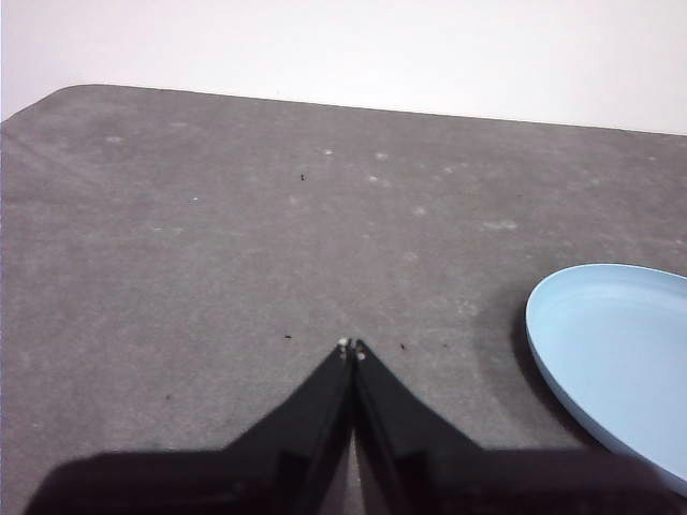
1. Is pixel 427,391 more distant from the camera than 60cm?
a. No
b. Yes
a
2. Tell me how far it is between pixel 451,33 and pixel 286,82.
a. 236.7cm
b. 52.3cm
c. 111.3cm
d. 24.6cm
d
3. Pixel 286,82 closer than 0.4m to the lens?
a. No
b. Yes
a
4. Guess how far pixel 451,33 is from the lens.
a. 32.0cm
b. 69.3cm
b
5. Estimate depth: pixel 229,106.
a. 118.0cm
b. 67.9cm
b
